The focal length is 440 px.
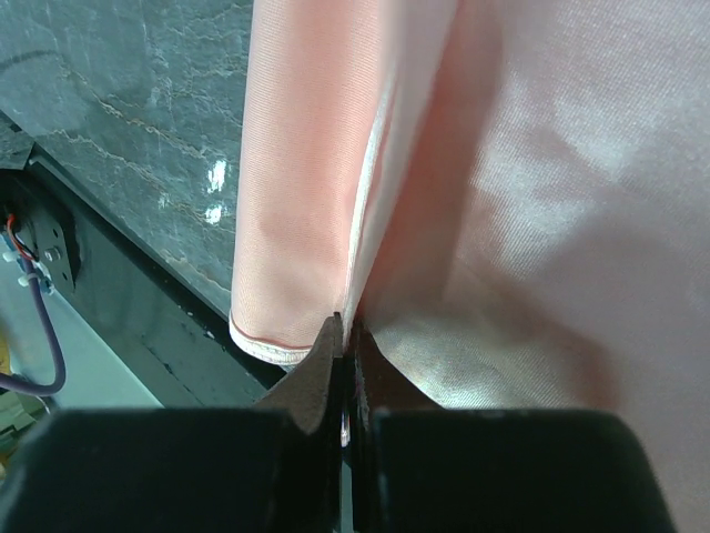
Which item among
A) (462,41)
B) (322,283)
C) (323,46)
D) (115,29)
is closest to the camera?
(462,41)

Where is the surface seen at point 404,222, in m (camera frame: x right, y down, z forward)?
(0.015, -0.013, 0.124)

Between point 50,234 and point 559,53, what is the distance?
320 mm

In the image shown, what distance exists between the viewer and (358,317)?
14.5cm

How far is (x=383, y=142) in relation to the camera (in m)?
0.12

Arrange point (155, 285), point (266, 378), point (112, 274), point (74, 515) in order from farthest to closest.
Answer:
1. point (112, 274)
2. point (155, 285)
3. point (266, 378)
4. point (74, 515)

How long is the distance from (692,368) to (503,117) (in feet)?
0.23

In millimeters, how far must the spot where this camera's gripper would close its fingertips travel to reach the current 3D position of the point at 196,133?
93

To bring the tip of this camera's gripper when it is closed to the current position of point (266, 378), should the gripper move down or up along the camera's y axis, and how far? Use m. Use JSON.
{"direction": "down", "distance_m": 0.033}

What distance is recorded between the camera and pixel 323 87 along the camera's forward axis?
0.12m

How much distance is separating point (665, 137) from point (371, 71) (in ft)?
0.22

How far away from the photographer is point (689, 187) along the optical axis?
81mm

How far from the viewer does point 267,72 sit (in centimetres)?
12.5

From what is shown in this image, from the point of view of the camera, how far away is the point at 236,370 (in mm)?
225

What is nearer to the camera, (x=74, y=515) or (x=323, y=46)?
(x=74, y=515)

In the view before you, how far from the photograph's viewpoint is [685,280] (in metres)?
0.09

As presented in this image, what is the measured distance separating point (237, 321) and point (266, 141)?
0.229 feet

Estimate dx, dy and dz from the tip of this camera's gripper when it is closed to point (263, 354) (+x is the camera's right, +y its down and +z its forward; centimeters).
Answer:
(-3.2, 1.3, 1.8)

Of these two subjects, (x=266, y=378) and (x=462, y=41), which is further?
(x=266, y=378)

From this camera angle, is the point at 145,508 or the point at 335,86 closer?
the point at 145,508

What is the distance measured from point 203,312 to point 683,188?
0.21 m

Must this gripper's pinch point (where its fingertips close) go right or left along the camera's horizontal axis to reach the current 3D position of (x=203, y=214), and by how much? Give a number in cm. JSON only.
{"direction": "left", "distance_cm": 6.2}

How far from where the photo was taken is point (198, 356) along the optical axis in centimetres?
24.6

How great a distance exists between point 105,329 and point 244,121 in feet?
0.82

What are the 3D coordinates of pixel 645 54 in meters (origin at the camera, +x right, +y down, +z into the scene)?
(0.052, -0.038, 0.077)

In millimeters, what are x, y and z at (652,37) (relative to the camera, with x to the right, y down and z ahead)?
(53, -40, 75)

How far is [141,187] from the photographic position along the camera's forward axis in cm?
20.9
